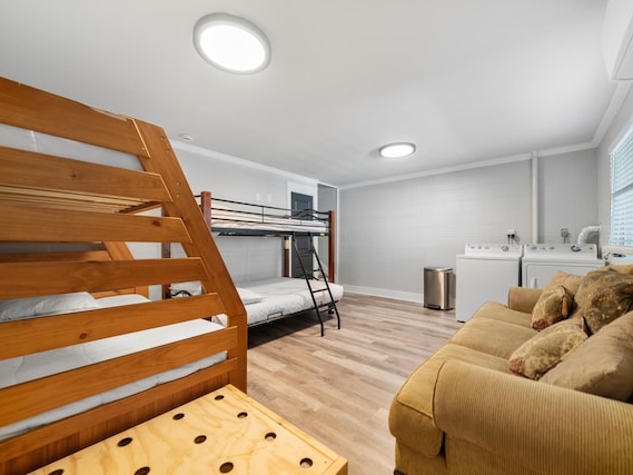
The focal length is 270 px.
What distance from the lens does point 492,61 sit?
177cm

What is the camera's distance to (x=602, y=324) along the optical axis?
4.05 feet

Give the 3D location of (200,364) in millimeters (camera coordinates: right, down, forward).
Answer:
(-463, 509, 1089)

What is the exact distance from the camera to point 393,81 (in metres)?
2.03

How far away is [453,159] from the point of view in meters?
3.89

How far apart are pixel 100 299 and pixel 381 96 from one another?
2770 millimetres

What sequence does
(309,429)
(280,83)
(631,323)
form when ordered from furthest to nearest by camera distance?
1. (280,83)
2. (309,429)
3. (631,323)

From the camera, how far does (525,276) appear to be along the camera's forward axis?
311cm

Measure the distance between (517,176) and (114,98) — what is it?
479cm

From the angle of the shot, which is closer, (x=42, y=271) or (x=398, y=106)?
(x=42, y=271)

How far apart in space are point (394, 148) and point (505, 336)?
240cm

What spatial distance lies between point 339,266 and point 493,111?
386 centimetres

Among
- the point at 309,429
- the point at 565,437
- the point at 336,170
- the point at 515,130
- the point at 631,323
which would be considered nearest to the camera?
the point at 565,437

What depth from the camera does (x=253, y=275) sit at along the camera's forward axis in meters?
4.36

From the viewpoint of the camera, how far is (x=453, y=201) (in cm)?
426

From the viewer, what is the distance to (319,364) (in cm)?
237

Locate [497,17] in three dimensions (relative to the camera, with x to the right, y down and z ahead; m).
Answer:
(0.98, -1.18, 1.42)

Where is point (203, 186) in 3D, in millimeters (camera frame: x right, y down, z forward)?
(-1531, -690, 3674)

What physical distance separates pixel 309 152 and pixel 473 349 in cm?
299

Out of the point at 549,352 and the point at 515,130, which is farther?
the point at 515,130

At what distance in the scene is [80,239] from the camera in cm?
86

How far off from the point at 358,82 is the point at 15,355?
7.52 ft

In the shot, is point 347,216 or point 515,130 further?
point 347,216
